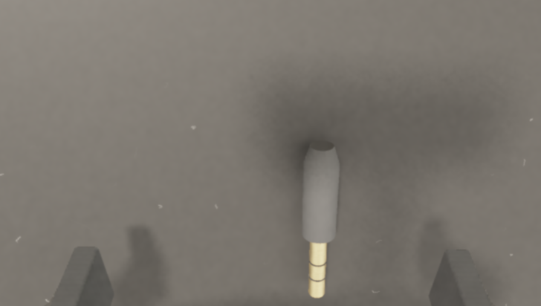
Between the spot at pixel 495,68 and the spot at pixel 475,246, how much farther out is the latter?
3.8 cm

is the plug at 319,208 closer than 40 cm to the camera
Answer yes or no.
Yes

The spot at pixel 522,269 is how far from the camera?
21.2 cm

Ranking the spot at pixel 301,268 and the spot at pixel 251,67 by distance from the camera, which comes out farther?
The spot at pixel 301,268

